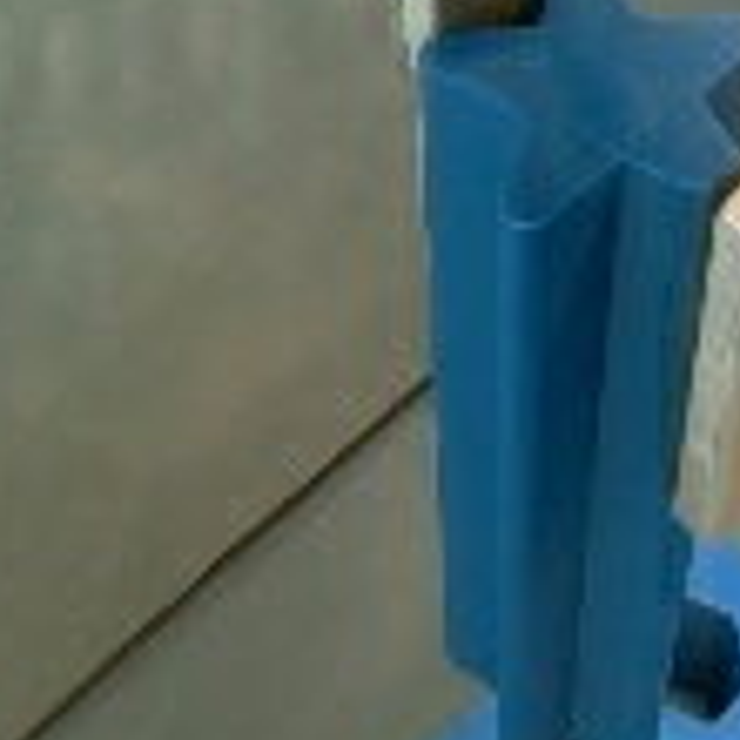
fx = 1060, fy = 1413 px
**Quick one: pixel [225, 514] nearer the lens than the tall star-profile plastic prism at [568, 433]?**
No

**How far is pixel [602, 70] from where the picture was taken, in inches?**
Roughly 5.2 inches

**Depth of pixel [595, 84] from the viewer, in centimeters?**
Roughly 13.0 centimeters

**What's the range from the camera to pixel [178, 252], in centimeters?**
Roughly 45.9 centimeters

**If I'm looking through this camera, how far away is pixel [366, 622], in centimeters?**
Roughly 45.8 centimeters

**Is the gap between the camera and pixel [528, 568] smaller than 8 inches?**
Yes

